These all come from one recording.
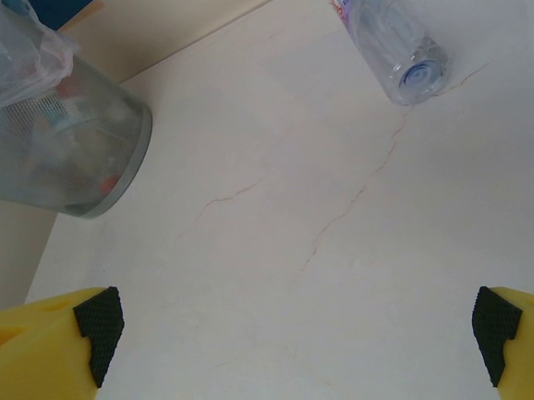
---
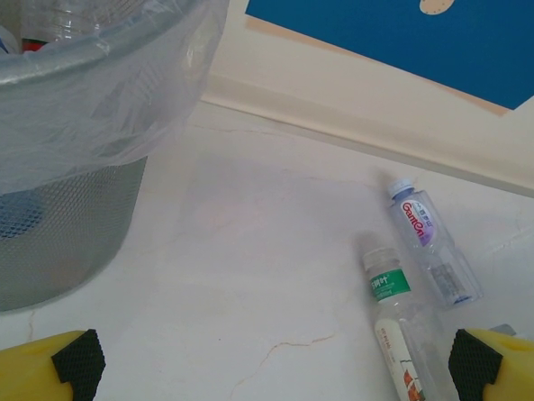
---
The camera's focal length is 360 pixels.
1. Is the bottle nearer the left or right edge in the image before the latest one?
right
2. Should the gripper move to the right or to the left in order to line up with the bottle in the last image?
right
